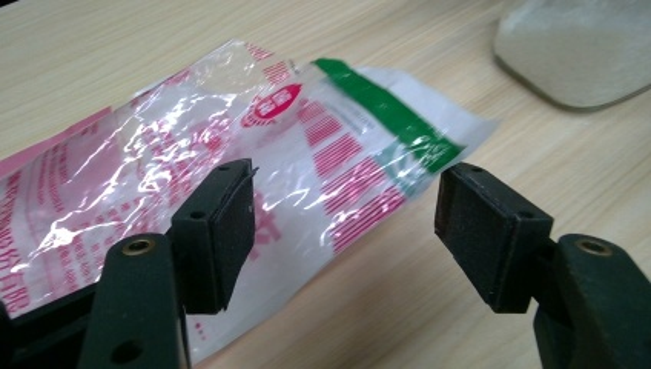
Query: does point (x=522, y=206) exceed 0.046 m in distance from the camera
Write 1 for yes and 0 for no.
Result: 1
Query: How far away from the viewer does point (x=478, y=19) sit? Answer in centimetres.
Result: About 22.8 cm.
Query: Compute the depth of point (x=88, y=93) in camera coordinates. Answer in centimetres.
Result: About 24.4 cm.
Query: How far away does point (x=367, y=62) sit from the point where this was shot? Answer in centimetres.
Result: About 21.7 cm.
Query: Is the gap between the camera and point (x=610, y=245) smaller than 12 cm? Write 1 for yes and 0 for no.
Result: 1
